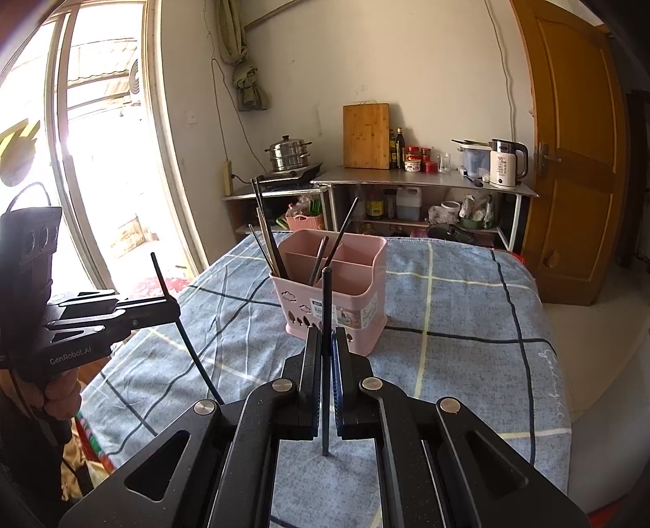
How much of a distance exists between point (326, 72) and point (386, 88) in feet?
1.37

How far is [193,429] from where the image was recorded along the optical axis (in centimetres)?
5.5

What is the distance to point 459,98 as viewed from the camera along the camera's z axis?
1.06m

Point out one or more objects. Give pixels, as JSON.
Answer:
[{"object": "window", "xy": [94, 162]}]

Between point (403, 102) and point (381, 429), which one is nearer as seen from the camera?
point (381, 429)

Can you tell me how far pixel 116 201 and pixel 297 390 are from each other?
4.17 m

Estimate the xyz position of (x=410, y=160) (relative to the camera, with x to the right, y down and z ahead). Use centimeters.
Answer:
(51.9, -67.1, 132.0)

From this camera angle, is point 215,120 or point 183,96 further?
point 215,120

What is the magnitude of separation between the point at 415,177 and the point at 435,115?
488mm

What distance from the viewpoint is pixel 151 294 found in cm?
186.3

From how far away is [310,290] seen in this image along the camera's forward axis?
1.013 feet

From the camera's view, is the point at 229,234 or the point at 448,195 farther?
the point at 229,234

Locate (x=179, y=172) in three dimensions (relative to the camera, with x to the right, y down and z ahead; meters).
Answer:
(-0.817, -0.572, 1.167)

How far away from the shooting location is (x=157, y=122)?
3.247 ft

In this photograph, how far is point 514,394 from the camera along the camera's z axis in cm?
21.5

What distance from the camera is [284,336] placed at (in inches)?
15.09

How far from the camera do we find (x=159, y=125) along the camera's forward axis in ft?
3.31

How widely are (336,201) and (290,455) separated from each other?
1268 millimetres
